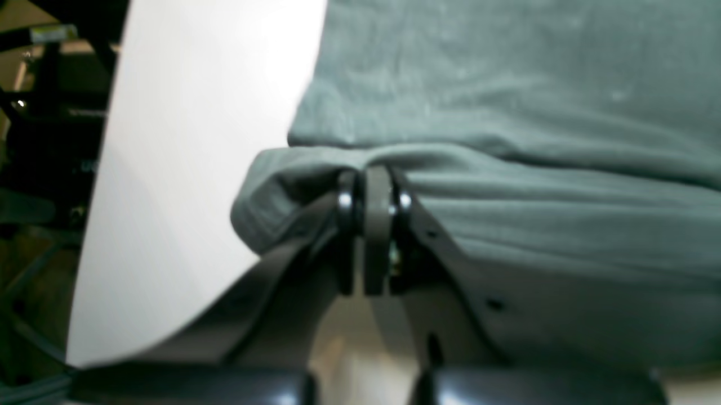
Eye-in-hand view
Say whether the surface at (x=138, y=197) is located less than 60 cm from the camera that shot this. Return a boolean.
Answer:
True
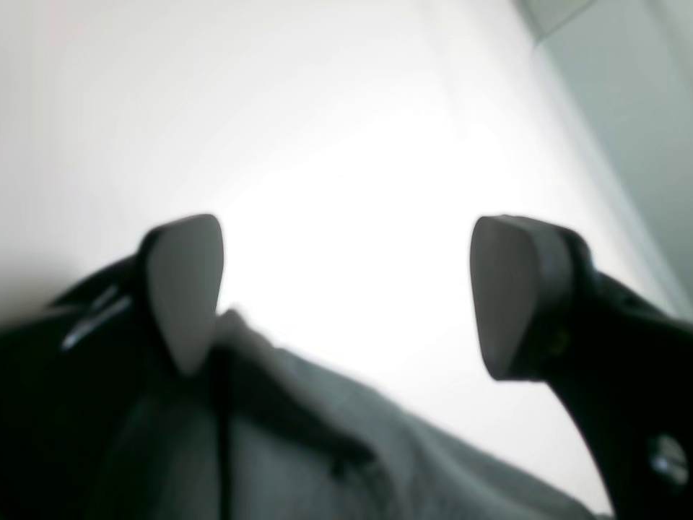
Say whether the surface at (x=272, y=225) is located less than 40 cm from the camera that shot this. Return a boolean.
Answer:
True
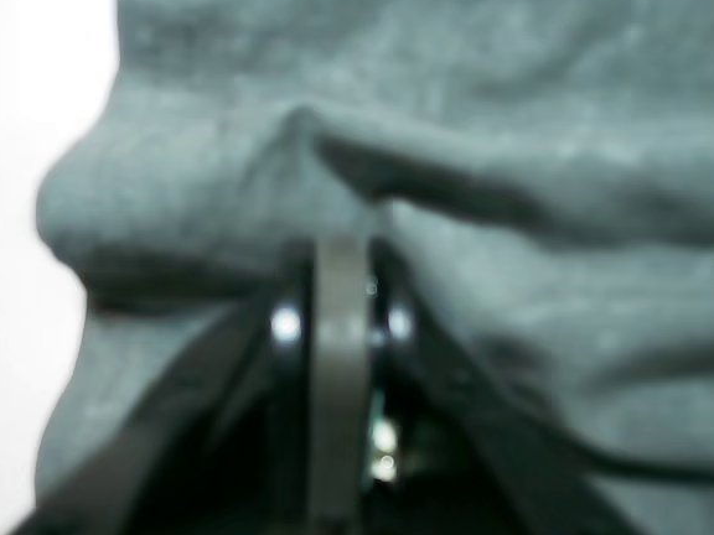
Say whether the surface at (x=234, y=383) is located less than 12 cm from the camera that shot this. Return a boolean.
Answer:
True
